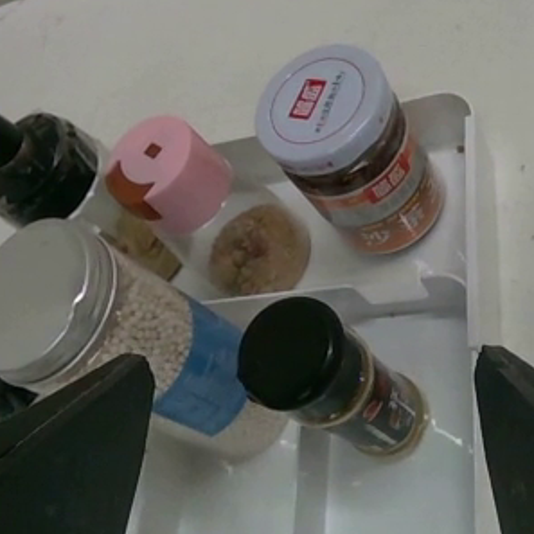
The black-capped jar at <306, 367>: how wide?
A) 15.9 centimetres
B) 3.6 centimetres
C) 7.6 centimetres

B

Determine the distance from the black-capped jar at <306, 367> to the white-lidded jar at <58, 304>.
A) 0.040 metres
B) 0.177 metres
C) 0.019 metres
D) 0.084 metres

D

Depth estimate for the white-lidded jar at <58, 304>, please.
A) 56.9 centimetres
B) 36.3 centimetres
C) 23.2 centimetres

C

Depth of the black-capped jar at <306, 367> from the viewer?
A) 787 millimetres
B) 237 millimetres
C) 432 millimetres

B

